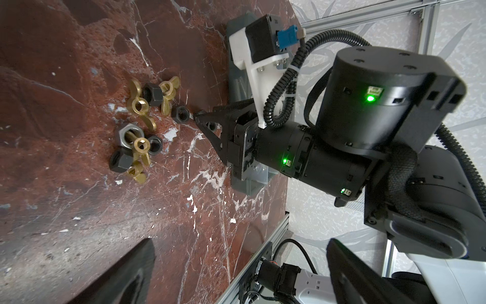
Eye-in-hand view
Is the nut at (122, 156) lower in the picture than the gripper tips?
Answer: No.
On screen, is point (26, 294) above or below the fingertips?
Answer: Below.
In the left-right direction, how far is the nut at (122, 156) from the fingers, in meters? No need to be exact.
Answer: 0.11 m to the left.
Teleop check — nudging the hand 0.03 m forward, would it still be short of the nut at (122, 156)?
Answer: Yes.
